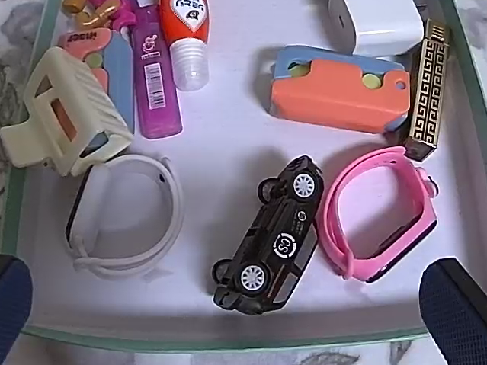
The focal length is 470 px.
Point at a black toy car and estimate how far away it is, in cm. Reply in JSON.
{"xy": [257, 281], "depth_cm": 17.4}
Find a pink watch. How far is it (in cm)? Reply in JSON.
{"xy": [414, 177], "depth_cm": 21.0}
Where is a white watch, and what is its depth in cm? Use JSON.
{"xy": [97, 195], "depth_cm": 19.4}
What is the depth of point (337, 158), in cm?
22.8
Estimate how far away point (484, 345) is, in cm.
7.3
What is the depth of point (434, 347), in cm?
18.5
